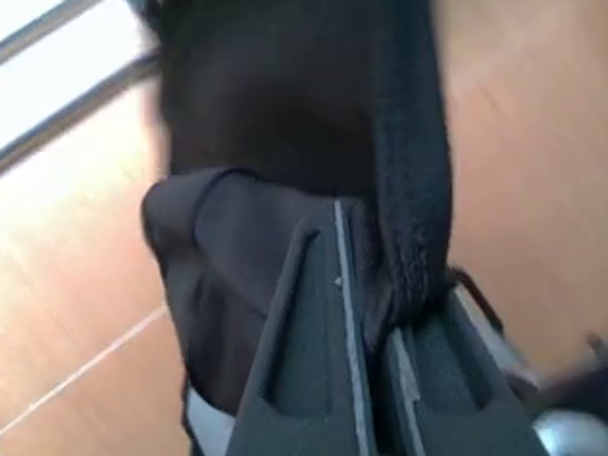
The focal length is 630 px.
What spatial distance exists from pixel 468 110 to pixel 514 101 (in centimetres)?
11.8

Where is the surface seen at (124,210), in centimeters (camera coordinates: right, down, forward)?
(-34.6, -3.3, 121.0)

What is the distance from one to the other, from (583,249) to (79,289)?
1094 mm

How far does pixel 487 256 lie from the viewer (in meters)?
1.356

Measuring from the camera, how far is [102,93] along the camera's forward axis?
1213 mm

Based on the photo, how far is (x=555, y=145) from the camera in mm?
1419

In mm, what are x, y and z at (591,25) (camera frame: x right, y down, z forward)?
(668, -470, 1463)

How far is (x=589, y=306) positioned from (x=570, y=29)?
2.093 ft

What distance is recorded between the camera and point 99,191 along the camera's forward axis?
3.951ft

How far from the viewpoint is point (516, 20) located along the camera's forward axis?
4.621 ft

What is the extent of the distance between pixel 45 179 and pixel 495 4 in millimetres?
1015

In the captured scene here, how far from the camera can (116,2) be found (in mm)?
1229

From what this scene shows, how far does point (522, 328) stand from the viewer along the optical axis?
1369 mm

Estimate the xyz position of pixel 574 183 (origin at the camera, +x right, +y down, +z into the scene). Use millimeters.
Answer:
(617, -101, 1428)

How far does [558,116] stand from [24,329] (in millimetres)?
1213

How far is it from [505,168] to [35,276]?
0.991 metres

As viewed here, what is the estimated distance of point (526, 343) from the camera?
53.98 inches

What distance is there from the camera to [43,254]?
3.850 ft
